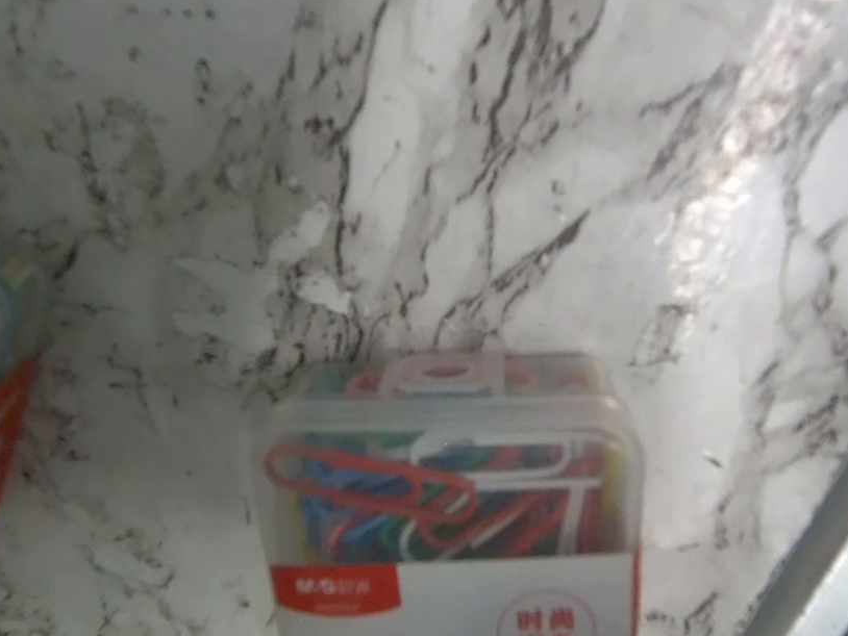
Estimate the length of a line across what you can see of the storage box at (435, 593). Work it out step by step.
Physical span ≈ 4.8 cm
Edges: (275, 590), (636, 597)
Apparent span = √((636 − 275)² + (597 − 590)²) = 361 px
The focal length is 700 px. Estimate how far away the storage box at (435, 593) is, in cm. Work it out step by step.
Distance = focal length × physical span / apparent span = 700 × 4.8 / 361 = 9.3 cm
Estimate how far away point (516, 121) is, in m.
0.093
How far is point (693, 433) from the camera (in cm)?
10.8
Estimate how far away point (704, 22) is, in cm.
8.7
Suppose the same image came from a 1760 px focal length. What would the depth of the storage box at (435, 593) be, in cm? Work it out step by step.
Distance = focal length × physical span / apparent span = 1760 × 4.8 / 361 = 23.4 cm
